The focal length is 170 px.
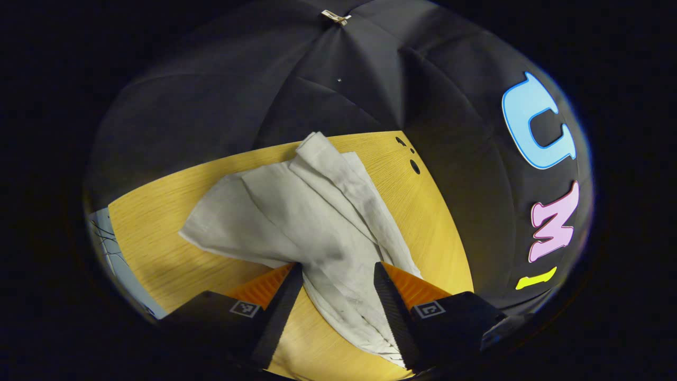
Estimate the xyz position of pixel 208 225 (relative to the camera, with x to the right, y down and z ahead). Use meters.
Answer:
(-0.100, 0.028, 0.099)

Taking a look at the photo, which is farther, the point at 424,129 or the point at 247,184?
the point at 424,129

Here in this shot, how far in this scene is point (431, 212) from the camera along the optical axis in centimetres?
43.1

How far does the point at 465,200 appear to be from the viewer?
0.516 m

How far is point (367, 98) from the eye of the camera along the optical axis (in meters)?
0.512

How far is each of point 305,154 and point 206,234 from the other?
126mm

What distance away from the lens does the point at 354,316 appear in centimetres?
13.8

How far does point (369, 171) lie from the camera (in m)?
0.290

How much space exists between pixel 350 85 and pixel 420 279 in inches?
24.15

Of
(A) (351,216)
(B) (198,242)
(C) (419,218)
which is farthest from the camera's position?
(C) (419,218)

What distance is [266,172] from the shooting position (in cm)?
15.1

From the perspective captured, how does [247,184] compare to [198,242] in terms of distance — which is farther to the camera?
[247,184]

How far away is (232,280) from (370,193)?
7.62 inches

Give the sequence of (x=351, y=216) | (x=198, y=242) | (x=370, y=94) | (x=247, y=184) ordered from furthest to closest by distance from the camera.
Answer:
1. (x=370, y=94)
2. (x=351, y=216)
3. (x=247, y=184)
4. (x=198, y=242)

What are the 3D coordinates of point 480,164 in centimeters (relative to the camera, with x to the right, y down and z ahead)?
(46.5, -10.6, 40.8)

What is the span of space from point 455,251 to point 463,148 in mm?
411

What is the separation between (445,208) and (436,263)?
31.6 centimetres

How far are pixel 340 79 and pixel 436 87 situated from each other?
0.324 metres

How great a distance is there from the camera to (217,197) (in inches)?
4.41

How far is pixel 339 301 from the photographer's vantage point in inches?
5.45

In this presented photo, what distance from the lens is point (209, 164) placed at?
11.7 centimetres

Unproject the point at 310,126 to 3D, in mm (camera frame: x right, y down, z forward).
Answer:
(-103, -270, 553)

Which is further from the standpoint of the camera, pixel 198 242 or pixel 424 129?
pixel 424 129
